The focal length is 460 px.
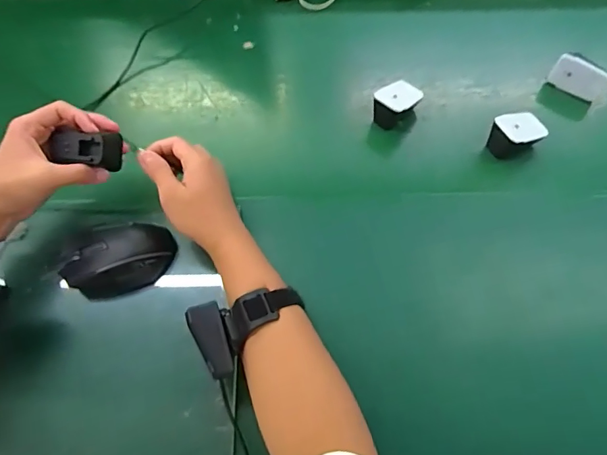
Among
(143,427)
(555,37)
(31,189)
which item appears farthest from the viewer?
(555,37)

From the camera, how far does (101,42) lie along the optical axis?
0.726m

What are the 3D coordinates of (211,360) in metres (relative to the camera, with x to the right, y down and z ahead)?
(-0.086, 0.123, 0.429)

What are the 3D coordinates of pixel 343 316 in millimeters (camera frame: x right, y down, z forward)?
(62, 136, 707)

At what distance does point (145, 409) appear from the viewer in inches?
20.59

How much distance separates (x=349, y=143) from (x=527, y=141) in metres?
0.254

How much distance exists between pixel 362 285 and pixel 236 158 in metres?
0.274

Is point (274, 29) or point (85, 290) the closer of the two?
point (85, 290)

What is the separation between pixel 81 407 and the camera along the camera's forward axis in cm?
51.4

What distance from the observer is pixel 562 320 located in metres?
0.613

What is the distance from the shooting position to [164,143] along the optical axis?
19.52 inches

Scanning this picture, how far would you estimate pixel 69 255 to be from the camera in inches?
19.76

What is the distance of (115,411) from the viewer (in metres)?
0.520

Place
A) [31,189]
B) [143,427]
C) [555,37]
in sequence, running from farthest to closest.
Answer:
[555,37]
[143,427]
[31,189]

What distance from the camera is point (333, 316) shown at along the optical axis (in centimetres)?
70.9

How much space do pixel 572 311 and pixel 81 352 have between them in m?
0.612

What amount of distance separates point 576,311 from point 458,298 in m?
0.149

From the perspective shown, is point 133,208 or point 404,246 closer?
point 133,208

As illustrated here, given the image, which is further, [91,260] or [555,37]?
[555,37]

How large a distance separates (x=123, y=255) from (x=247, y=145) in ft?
0.954

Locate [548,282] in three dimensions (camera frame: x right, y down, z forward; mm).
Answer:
(333, 75, 631)

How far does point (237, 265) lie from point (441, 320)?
0.357 meters

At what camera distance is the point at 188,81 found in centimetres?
70.1
